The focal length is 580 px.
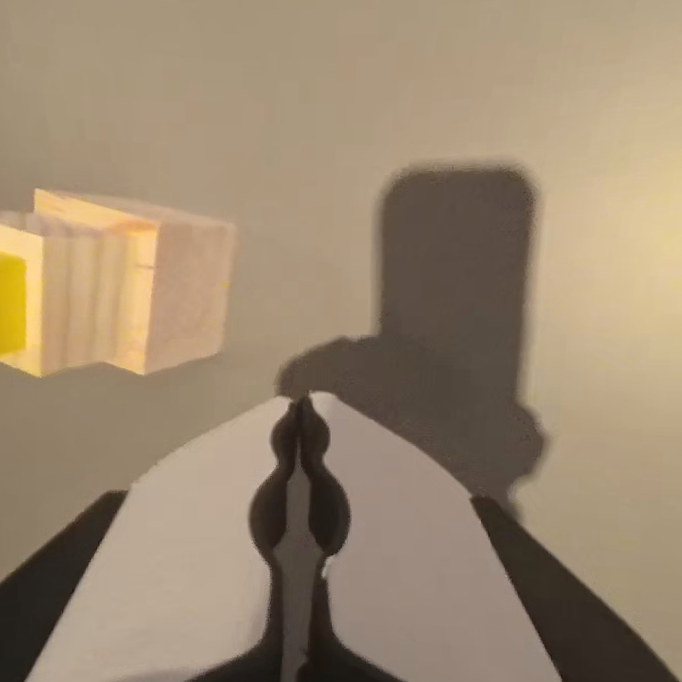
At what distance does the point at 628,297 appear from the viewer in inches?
7.46

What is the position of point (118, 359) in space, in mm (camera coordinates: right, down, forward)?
(-78, 9, 199)

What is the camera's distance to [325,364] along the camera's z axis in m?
0.227

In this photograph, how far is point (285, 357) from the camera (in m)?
0.232

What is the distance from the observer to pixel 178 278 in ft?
0.666

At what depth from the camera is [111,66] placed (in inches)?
9.51

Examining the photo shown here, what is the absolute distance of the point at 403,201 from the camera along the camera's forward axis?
0.210 metres

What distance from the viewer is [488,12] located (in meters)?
0.195

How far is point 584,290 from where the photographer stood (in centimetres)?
19.3

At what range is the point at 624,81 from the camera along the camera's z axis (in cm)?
18.5
